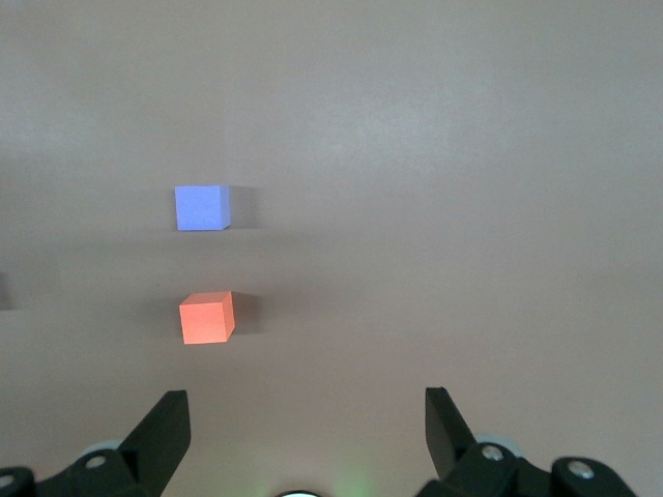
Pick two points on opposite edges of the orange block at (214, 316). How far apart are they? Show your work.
Actual size ~ 7.3 cm
Edge pixels: (181, 320), (233, 315)
Size in pixels = sqrt((233 - 181)**2 + (320 - 315)**2) = 52 px
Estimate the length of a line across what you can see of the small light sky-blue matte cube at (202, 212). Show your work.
Actual size ~ 6.0 cm
Edge pixels: (202, 185), (202, 230)
Size in pixels = 230 - 185 = 45 px
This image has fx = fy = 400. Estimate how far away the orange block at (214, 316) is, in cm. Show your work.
Depth = focal length * actual size / size in pixels = 400 * 7.3 / 52 = 56.2 cm
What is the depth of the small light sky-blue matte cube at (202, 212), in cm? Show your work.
Depth = focal length * actual size / size in pixels = 400 * 6.0 / 45 = 53.3 cm
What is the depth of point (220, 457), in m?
0.685
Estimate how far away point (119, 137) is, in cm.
58.1
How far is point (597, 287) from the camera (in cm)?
64.7
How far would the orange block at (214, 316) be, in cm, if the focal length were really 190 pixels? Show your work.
Depth = focal length * actual size / size in pixels = 190 * 7.3 / 52 = 26.7 cm
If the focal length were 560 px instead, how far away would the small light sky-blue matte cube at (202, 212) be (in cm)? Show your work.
Depth = focal length * actual size / size in pixels = 560 * 6.0 / 45 = 74.7 cm
